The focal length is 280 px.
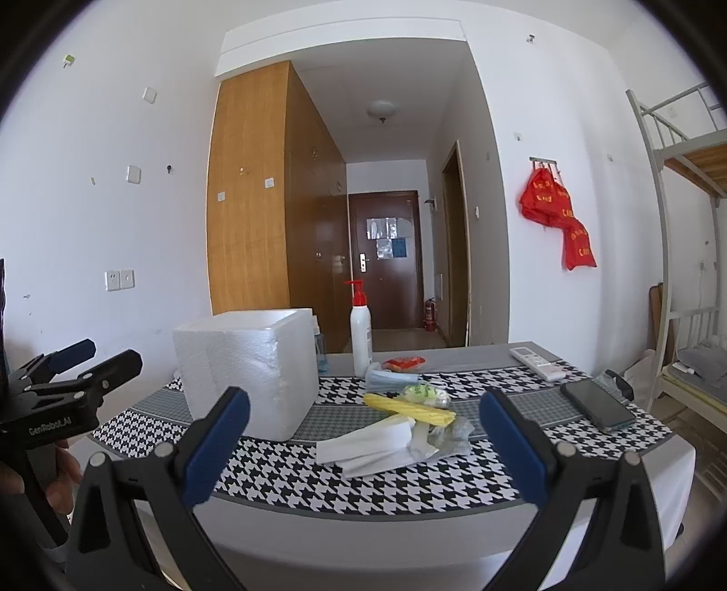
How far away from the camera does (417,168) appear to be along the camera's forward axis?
3741mm

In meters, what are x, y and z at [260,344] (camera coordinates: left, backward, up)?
(0.126, -0.320, -0.042)

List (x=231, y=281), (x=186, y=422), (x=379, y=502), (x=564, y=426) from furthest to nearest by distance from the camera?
(x=231, y=281) → (x=186, y=422) → (x=564, y=426) → (x=379, y=502)

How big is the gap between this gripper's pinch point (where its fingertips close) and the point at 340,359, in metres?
0.567

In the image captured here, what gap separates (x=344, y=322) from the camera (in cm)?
338.4

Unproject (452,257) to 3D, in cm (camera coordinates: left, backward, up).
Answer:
(-94.0, -281.9, 54.4)

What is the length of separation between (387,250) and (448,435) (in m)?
3.799

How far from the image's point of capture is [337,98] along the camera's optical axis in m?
2.014

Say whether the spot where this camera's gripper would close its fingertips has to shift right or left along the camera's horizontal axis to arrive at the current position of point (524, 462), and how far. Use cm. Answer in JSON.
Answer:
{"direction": "right", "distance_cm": 4.8}

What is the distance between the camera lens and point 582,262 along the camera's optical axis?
121.1 cm

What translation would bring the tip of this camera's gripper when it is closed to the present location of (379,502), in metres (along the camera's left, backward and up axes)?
(-0.014, -0.101, -0.157)

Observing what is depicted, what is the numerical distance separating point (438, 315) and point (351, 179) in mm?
2361

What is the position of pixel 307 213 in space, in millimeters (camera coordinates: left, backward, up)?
(423, -1982, 721)

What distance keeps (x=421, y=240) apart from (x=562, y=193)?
9.159 ft

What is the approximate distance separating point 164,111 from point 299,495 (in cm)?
185.5

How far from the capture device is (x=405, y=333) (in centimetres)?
381.4

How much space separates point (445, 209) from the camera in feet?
9.134

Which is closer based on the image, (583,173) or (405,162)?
(583,173)

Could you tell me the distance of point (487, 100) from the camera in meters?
1.195

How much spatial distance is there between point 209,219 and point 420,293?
121.84 inches

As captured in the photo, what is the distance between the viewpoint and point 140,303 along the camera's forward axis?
1.043 metres

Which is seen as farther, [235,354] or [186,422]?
[186,422]

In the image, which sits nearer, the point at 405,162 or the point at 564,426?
the point at 564,426

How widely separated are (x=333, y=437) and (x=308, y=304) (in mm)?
1684

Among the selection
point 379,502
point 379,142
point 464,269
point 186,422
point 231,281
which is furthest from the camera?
point 379,142

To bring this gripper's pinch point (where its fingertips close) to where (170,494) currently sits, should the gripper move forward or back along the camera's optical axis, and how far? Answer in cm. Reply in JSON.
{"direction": "back", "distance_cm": 8.5}

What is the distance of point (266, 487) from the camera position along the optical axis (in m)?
0.251
